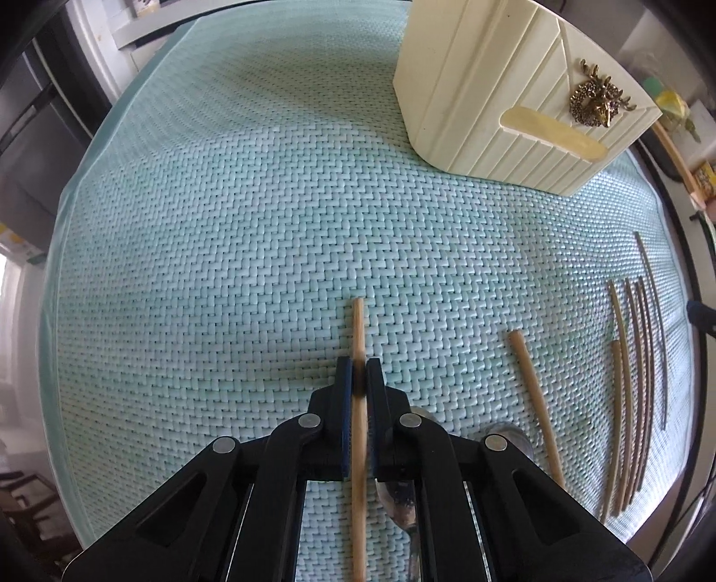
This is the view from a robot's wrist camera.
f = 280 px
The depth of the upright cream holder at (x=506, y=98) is 10 cm.
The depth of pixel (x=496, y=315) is 14 cm.
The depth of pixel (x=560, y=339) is 14 cm.
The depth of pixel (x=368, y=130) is 17 cm.
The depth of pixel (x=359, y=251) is 14 cm.
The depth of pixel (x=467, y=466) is 6 cm.
